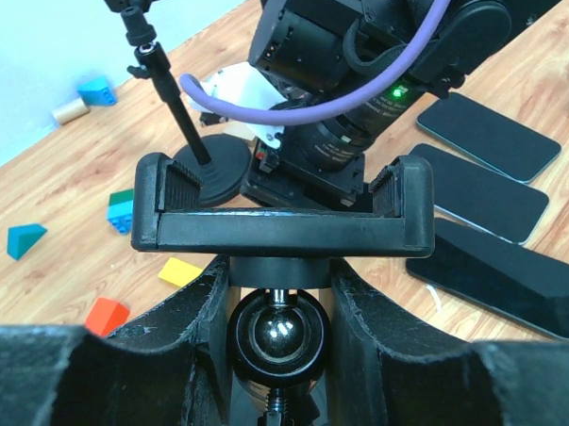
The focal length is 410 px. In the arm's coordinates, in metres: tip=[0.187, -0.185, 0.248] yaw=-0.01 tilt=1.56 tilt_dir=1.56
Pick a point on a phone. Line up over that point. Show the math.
Phone: pixel (507, 147)
Where the gripper would land: (346, 401)
Error right in the picture ≈ 0.197 m
Error up in the picture ≈ 0.245 m
Picture right, in the arm's axes = (cos(yaw), sin(yaw)) = (cos(-0.01), sin(-0.01)) = (1.000, -0.010)
Picture up, in the arm's axes = (-sin(yaw), cos(yaw)) = (0.010, 1.000)
Move = error right × picture right + error up × picture up = 0.197 × (1.000, -0.010) + 0.245 × (0.010, 1.000) = (0.199, 0.243) m
Goal = tip + move = (0.187, -0.185) + (0.199, 0.243) = (0.386, 0.058) m
Length of the move = √(0.199² + 0.243²) = 0.314 m
Lined up before moving (within 0.02 m)? 0.314 ≥ 0.02, so no
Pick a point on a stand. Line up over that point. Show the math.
Stand: pixel (215, 155)
Where the gripper would land: (346, 401)
Error right in the picture ≈ -0.135 m
Error up in the picture ≈ 0.283 m
Picture right, in the arm's axes = (cos(yaw), sin(yaw)) = (cos(-0.01), sin(-0.01)) = (1.000, -0.010)
Picture up, in the arm's axes = (-sin(yaw), cos(yaw)) = (0.010, 1.000)
Move = error right × picture right + error up × picture up = -0.135 × (1.000, -0.010) + 0.283 × (0.010, 1.000) = (-0.132, 0.284) m
Goal = tip + move = (0.187, -0.185) + (-0.132, 0.284) = (0.055, 0.099) m
Length of the move = √((-0.132)² + 0.284²) = 0.313 m
Lined up before moving (within 0.02 m)? 0.313 ≥ 0.02, so no
